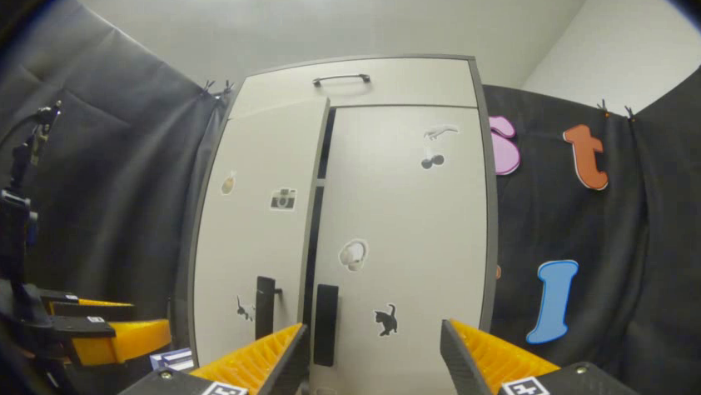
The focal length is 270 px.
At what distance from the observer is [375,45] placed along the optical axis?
162.4cm

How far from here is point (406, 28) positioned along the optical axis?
56.24 inches

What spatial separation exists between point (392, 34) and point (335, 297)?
184.4 centimetres

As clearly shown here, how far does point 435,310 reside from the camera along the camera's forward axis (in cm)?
32.9

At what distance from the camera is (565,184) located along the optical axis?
25.30 inches

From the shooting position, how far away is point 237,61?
1762mm

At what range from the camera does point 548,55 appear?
1265 mm

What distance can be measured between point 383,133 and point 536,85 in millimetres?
1886

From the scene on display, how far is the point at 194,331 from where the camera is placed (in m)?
0.364

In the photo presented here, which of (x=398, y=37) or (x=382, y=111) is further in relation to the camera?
(x=398, y=37)

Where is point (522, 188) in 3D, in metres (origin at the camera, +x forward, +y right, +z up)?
(0.684, 0.511, 0.038)

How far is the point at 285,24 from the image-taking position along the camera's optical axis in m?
1.428

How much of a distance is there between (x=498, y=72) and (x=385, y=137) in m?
1.925

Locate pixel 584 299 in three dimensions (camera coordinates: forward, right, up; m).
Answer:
(0.555, 0.742, -0.359)

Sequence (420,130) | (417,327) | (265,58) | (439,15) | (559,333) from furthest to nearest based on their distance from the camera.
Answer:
(265,58), (439,15), (559,333), (420,130), (417,327)

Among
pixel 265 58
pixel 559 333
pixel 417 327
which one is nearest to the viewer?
pixel 417 327

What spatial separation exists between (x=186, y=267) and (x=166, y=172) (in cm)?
34.0

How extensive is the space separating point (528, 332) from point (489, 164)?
678 mm

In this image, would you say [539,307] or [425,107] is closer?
[425,107]

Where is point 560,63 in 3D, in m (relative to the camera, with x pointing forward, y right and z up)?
(1.133, 1.319, 1.029)

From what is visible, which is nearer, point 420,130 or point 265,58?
point 420,130

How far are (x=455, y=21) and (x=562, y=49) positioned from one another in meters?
0.744

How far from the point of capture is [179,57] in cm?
151.5
